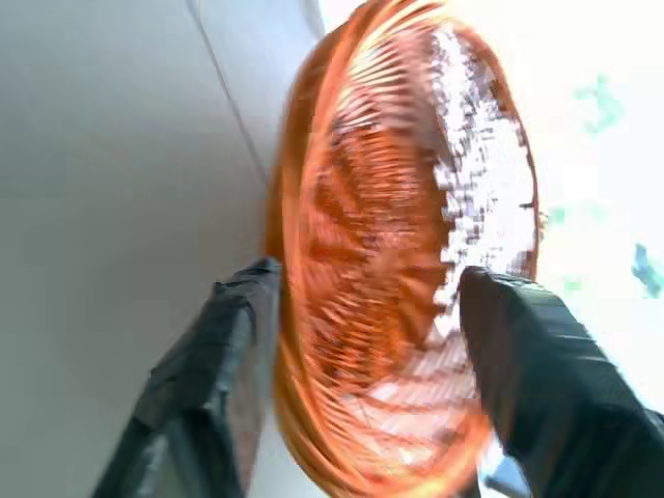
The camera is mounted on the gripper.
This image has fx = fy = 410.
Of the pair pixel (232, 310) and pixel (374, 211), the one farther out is pixel (374, 211).
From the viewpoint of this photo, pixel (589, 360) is 63 mm away.
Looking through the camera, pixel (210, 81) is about 247 mm away.
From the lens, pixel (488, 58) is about 240 mm away.
